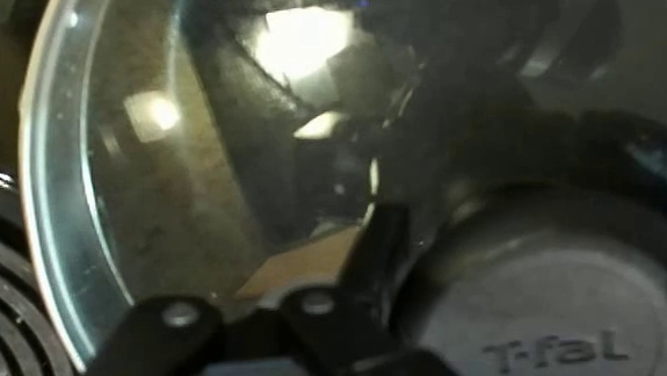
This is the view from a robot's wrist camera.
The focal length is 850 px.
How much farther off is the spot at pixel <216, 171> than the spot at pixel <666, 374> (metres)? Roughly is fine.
0.05
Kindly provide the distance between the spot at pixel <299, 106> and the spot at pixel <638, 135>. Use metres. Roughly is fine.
0.07
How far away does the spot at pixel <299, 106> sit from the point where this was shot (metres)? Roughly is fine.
0.18
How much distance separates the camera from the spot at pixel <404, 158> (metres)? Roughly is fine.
0.18
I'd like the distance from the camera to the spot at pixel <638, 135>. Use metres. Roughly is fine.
0.17
